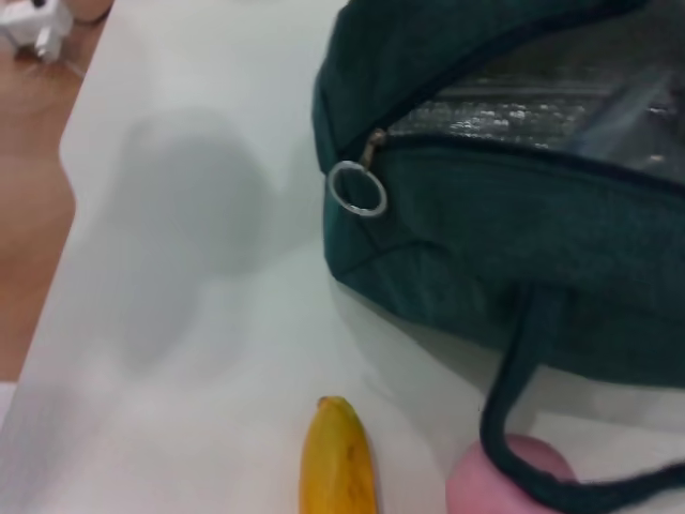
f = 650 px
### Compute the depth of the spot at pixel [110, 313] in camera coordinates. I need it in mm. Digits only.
373

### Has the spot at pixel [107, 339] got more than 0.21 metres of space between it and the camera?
Yes

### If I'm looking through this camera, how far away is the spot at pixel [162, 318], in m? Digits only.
0.374

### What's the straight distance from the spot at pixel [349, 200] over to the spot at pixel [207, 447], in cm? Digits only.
15.1

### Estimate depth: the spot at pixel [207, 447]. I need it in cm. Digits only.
33.9

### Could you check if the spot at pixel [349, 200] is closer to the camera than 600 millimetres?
Yes

